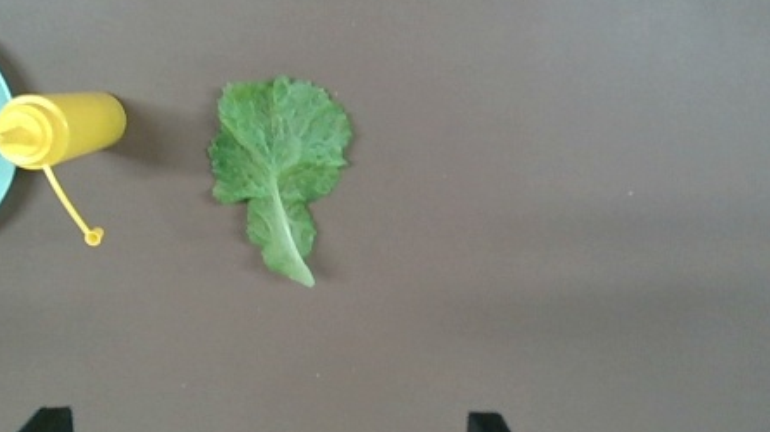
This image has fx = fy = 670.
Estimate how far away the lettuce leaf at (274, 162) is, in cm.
55.8
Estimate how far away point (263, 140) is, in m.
0.545
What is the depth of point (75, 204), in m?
0.573
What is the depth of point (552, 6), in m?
0.544
